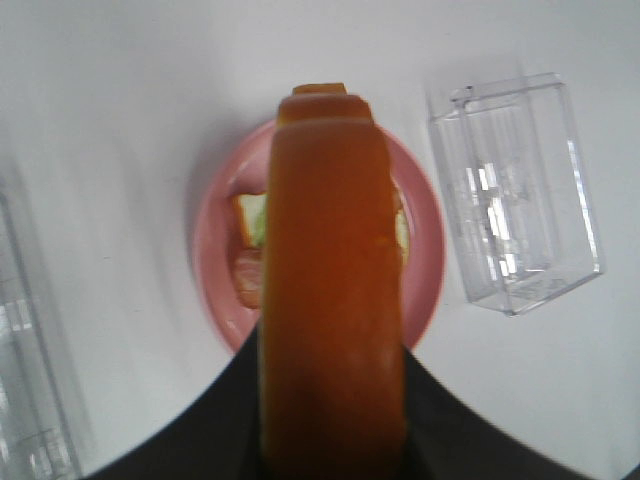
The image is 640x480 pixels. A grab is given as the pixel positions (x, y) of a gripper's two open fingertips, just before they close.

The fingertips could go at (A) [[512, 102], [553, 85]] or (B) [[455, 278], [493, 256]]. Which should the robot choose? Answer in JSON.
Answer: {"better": "B", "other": "off_balance"}

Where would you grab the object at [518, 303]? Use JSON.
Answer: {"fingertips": [[512, 320], [518, 277]]}

